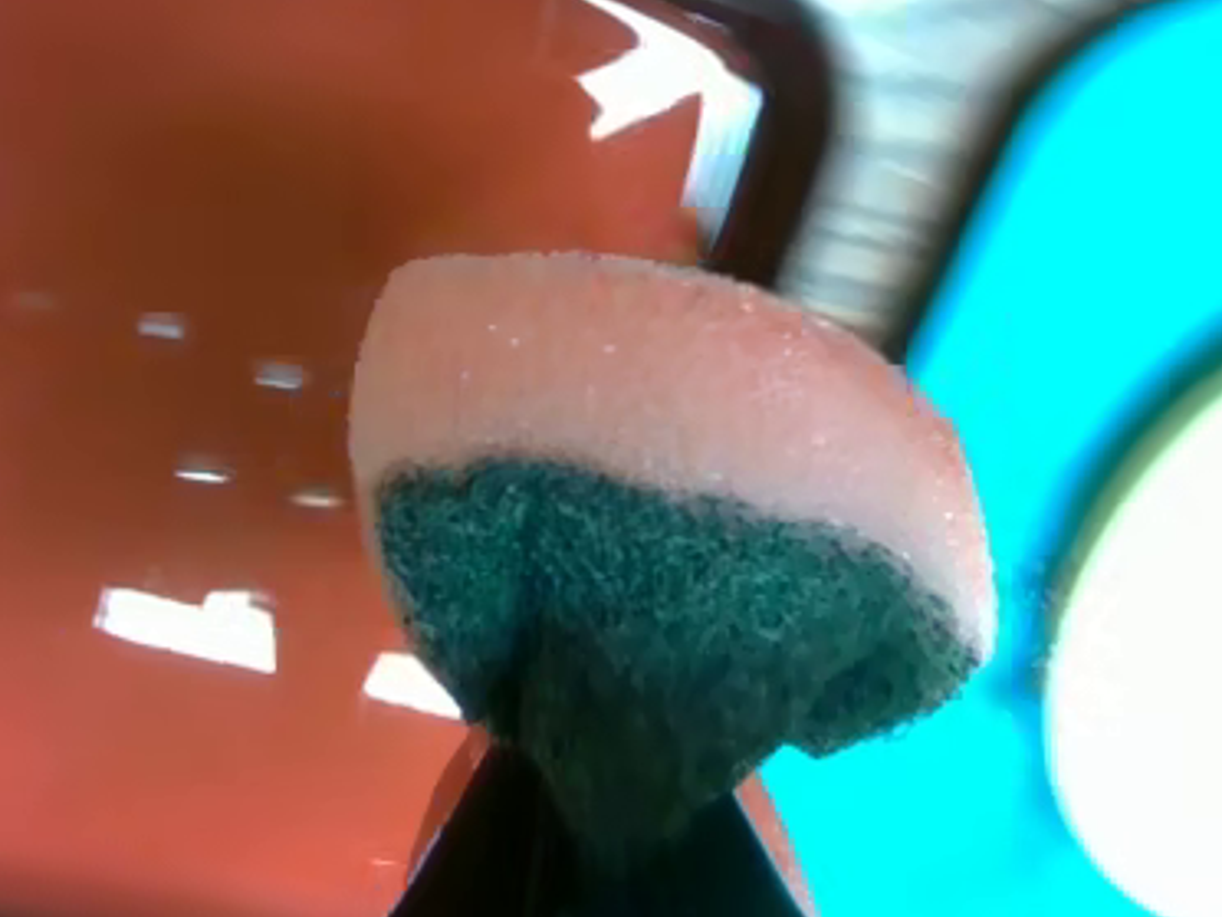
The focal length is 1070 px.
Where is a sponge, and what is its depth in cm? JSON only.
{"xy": [668, 504], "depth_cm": 7.0}
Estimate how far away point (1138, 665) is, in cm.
26.2
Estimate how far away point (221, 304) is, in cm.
21.6
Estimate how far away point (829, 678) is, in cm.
7.5
